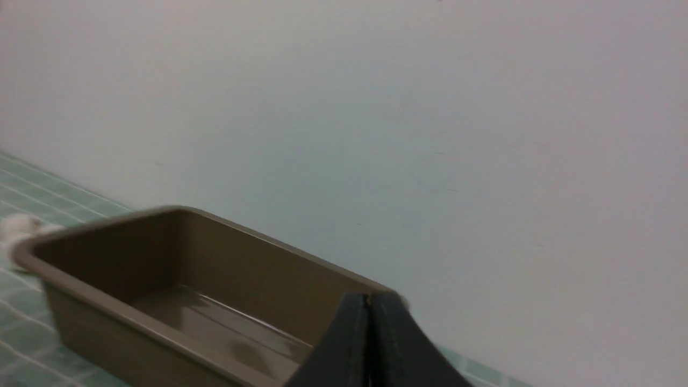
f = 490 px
Input: I want to know how far the surface at (507, 263) is from the plain pale wall at (430, 108). I need it in mm. Tell me briefly.
Output: About 201 mm.
